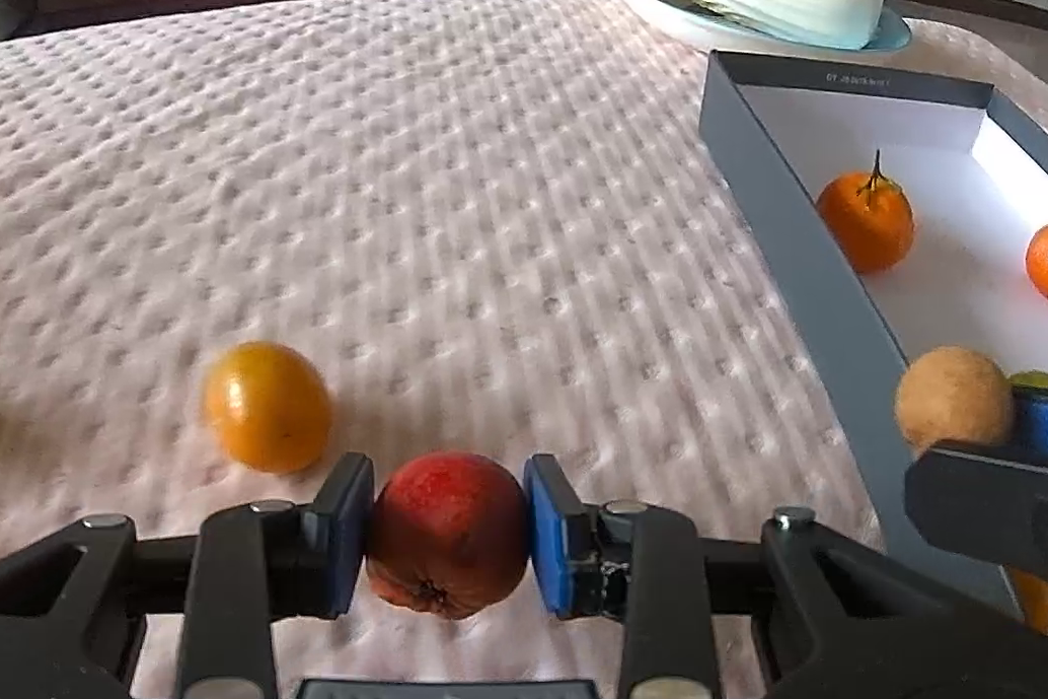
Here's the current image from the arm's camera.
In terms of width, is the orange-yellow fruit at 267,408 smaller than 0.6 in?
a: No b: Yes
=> a
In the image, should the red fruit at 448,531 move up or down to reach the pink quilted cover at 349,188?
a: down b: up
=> b
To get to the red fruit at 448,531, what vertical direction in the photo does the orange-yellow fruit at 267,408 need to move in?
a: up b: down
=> b
